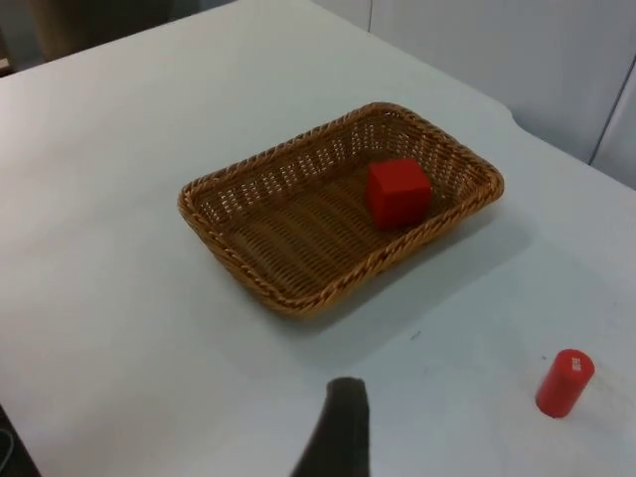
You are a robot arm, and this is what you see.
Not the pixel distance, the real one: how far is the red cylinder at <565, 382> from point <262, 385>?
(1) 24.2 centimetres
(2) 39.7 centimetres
1
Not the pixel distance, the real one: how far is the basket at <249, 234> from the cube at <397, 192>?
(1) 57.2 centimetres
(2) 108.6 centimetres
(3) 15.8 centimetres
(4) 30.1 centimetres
3
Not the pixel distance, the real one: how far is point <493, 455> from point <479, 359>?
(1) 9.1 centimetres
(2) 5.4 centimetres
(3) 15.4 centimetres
1
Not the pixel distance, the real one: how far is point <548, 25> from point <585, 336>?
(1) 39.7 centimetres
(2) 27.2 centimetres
1
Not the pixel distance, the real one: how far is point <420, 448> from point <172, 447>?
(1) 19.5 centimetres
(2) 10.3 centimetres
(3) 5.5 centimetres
1
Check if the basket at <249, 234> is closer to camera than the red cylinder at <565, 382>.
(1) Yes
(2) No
2
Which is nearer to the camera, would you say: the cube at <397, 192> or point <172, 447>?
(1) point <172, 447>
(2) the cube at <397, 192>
1
